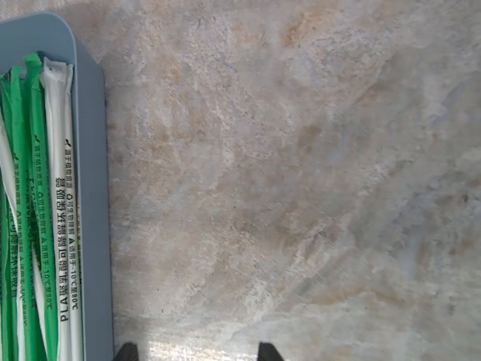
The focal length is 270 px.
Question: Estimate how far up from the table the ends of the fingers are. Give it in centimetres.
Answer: 8.8 cm

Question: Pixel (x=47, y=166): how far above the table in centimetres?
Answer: 1.5 cm

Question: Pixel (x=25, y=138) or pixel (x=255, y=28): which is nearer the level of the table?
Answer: pixel (x=255, y=28)

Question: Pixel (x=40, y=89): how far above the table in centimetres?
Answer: 1.7 cm

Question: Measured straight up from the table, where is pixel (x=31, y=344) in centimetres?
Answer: 2.1 cm

